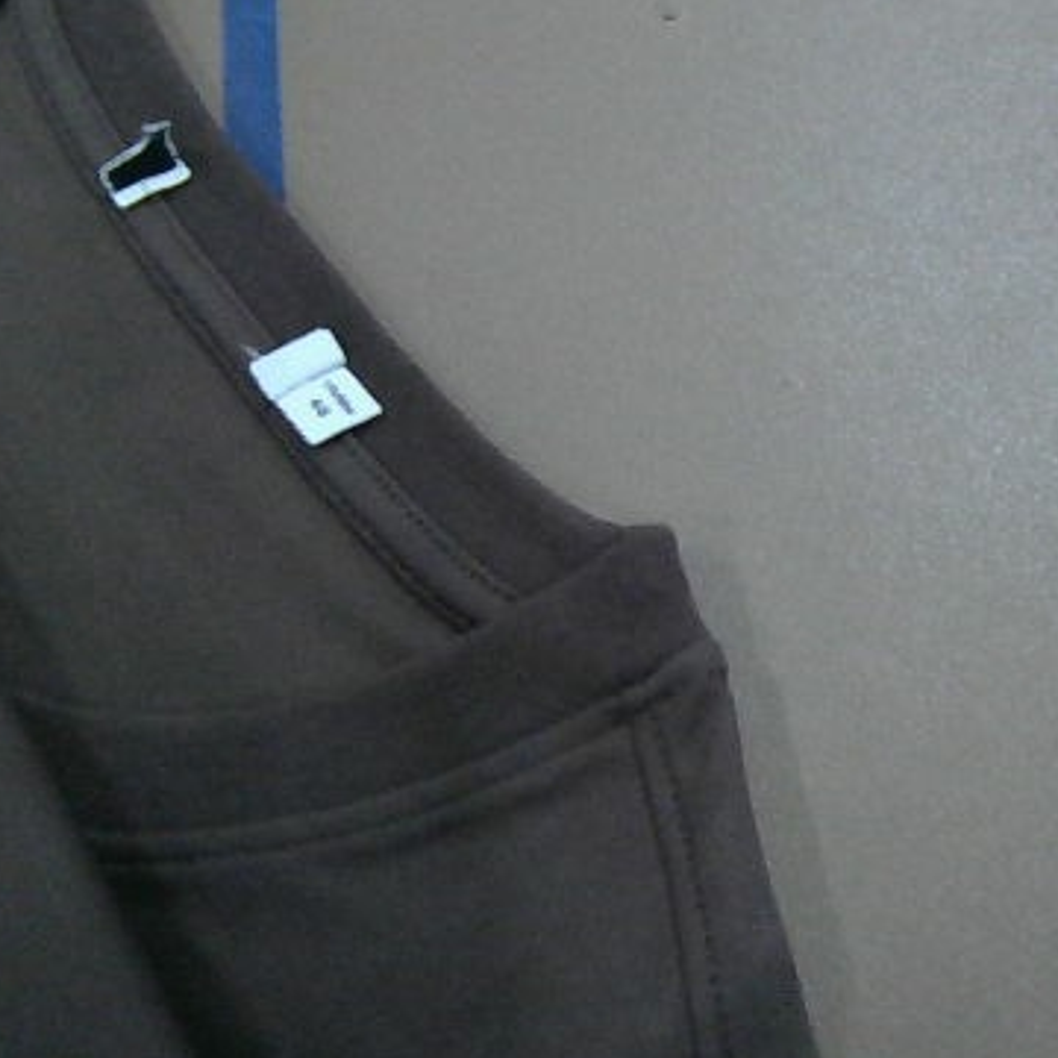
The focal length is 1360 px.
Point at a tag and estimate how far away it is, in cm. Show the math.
Pixel: (304, 377)
Edge pixels: (281, 410), (345, 368)
Size in pixels = √((345 - 281)² + (410 - 368)²) = 77 px
True size ≈ 1.1 cm
Depth = focal length · true size / size in pixels = 1360 · 1.1 / 77 = 19.4 cm
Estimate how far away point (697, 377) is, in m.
0.208
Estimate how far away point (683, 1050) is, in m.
0.165
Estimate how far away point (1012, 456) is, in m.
0.199
